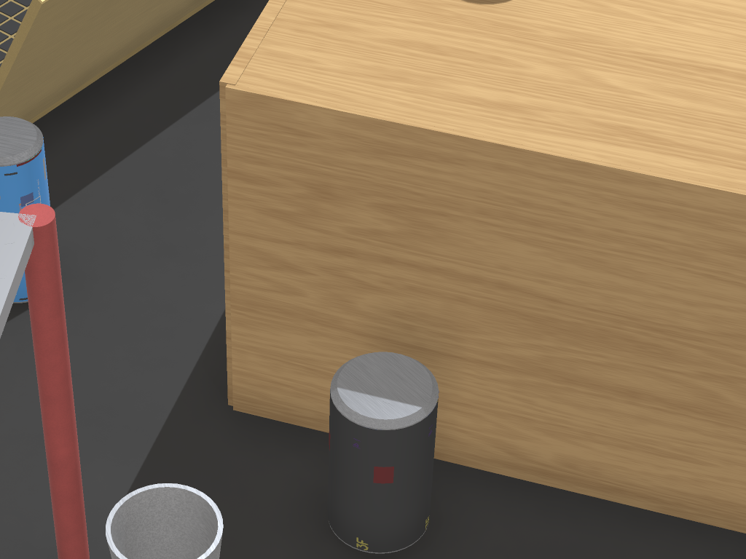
Please tell me the depth of the surface at column 125, row 28 as seen from the camera.
A. 7 feet
B. 11 feet
C. 15 feet
D. 5 feet
Answer: D
Please tell me the depth of the surface at column 417, row 27 as seen from the camera.
A. 6 feet
B. 4 feet
Answer: B
Please tell me the depth of the can at column 381, row 451 as seen from the camera.
A. 8 feet
B. 6 feet
C. 4 feet
Answer: C
Please tell me the depth of the surface at column 610, row 25 as seen from the camera.
A. 13 feet
B. 24 feet
C. 7 feet
D. 4 feet
Answer: D
Please tell me the depth of the surface at column 193, row 100 as seen from the camera.
A. 10 feet
B. 5 feet
Answer: B
Please tell me the depth of the surface at column 602, row 361 as seen from the camera.
A. 4 feet
B. 2 feet
Answer: A
